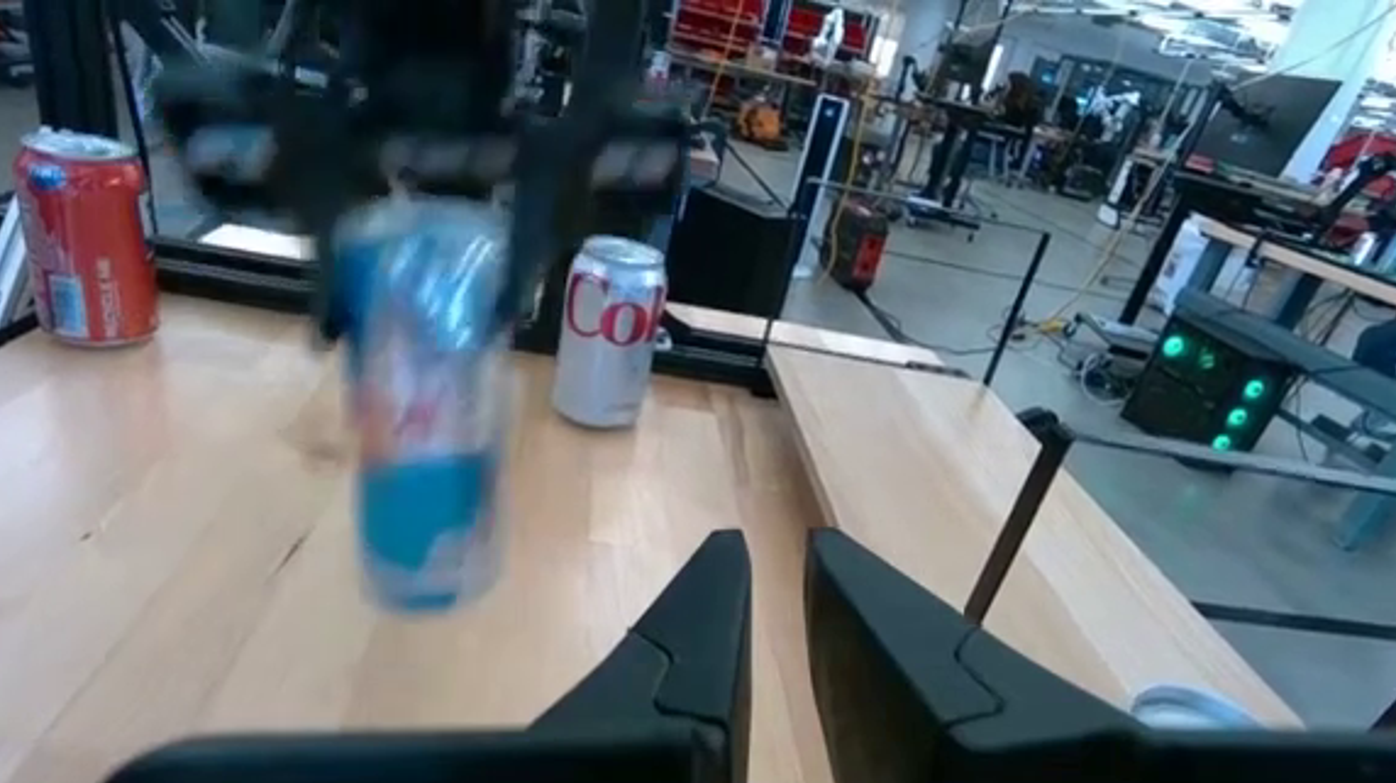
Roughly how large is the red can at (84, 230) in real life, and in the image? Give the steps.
True span ~ 12.7 cm
Edge pixels: (75, 136), (97, 345)
Span in the image = sqrt((97 - 75)**2 + (345 - 136)**2) = 210 px
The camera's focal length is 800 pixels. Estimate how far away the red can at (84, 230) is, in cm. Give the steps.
Depth = focal length * true span / span in the image = 800 * 12.7 / 210 = 48.4 cm
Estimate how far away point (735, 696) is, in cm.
7.0
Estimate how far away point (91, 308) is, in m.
0.50
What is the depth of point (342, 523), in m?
0.41
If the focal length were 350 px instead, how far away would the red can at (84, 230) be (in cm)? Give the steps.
Depth = focal length * true span / span in the image = 350 * 12.7 / 210 = 21.2 cm
